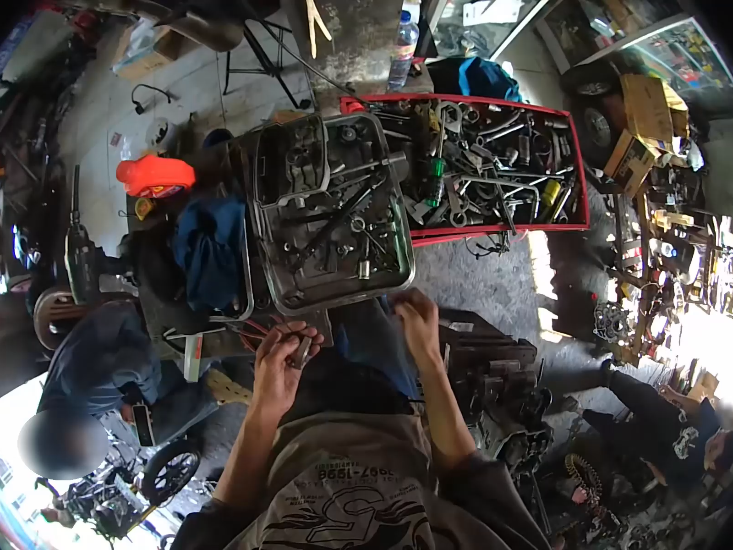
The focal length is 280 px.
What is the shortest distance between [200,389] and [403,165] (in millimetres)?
1069

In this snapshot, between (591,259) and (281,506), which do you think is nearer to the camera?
(281,506)

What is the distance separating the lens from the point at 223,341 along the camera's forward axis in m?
0.597

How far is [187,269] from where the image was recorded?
0.478 m

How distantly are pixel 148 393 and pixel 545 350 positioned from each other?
1959 mm

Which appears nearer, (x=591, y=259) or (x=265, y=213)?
(x=265, y=213)

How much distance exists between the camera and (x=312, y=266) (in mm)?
579

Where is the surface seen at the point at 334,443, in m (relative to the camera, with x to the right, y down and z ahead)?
(-0.046, 0.247, 0.360)

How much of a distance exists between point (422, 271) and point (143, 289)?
3.696ft

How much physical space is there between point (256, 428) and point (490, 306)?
1280 mm

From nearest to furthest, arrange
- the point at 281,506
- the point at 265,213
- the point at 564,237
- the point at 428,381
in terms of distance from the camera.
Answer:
1. the point at 281,506
2. the point at 428,381
3. the point at 265,213
4. the point at 564,237

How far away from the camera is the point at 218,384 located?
97.8 cm

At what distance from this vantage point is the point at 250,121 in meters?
1.015

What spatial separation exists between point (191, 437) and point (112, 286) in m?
1.052

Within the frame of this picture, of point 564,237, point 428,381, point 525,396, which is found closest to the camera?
point 428,381

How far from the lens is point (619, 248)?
1135 millimetres

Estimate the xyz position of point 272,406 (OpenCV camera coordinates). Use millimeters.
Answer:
(-123, 173, 329)

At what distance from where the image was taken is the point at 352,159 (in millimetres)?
564

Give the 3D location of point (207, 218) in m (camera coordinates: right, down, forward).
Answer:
(-0.310, -0.114, 0.480)

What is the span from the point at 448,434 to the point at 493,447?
0.238 m

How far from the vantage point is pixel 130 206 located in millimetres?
545

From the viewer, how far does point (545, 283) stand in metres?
1.304
